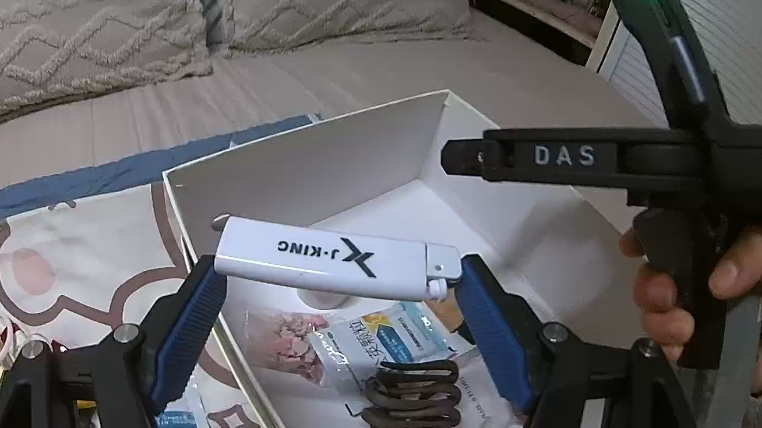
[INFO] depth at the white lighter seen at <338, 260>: 0.10 m
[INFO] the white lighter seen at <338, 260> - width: 0.02 m
